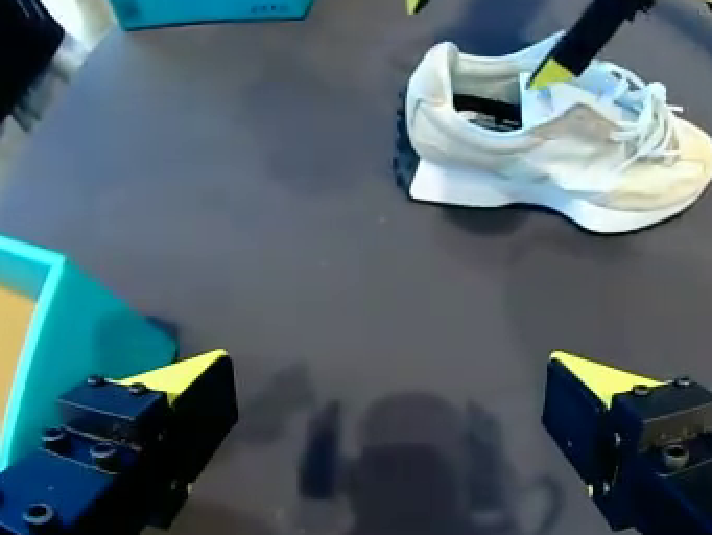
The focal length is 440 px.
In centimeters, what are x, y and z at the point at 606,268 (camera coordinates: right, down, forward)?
(19.8, 0.7, 31.3)

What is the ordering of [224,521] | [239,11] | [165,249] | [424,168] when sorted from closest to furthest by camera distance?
[224,521] → [424,168] → [165,249] → [239,11]

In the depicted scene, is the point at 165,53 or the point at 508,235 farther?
the point at 165,53

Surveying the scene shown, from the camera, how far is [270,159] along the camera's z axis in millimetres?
390

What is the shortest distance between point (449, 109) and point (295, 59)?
252 millimetres

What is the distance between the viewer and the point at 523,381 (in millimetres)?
287

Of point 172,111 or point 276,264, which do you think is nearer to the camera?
point 276,264

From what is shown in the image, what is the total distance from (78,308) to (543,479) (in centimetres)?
30.2

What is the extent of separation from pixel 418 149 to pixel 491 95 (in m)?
0.082

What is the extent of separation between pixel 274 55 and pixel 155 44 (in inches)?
7.61

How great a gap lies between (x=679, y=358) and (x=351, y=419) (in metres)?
0.252

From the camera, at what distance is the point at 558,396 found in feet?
0.348

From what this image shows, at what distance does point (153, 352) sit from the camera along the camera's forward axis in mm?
288

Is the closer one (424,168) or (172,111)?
(424,168)

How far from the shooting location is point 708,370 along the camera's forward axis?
0.263 meters

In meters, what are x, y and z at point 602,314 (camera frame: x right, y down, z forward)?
(0.184, 0.042, 0.298)

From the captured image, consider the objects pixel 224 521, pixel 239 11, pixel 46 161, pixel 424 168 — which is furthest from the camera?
pixel 239 11

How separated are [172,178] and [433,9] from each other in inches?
14.65

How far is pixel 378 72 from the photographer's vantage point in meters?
0.430

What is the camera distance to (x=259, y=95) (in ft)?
1.415

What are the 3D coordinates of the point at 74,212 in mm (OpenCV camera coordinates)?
(-293, -44, 388)

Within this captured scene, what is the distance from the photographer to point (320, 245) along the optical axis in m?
0.348

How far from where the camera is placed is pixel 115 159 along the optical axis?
1.354 ft
